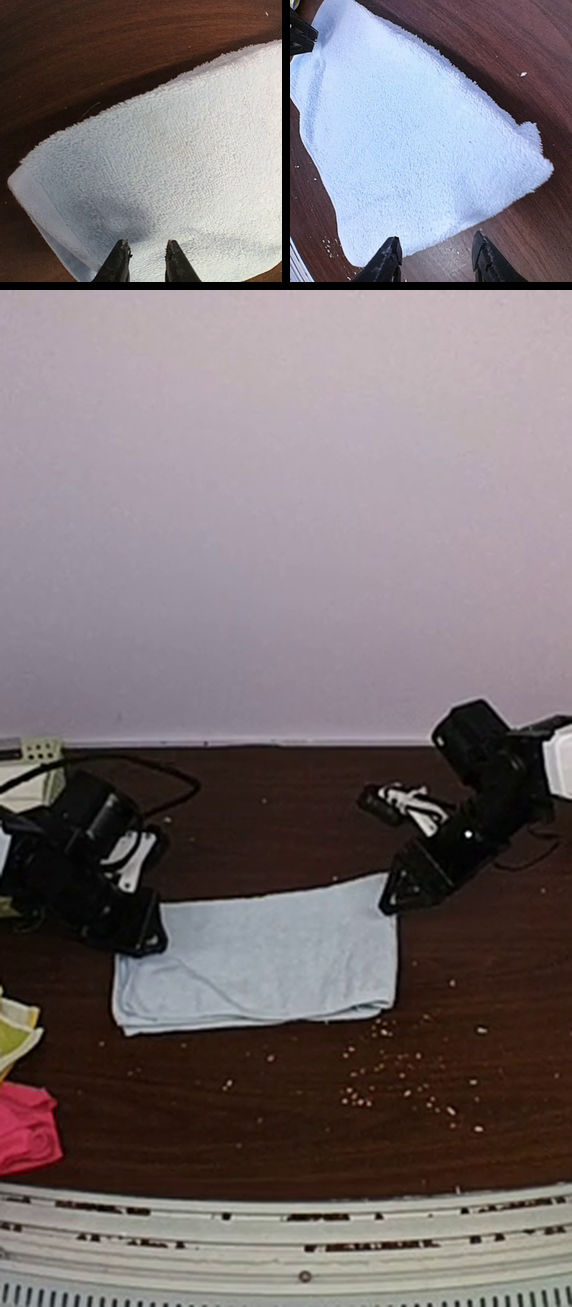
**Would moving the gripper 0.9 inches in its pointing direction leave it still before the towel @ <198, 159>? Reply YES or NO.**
YES

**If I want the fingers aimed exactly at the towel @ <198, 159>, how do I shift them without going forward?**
1.2 inches to the right and 1.2 inches up

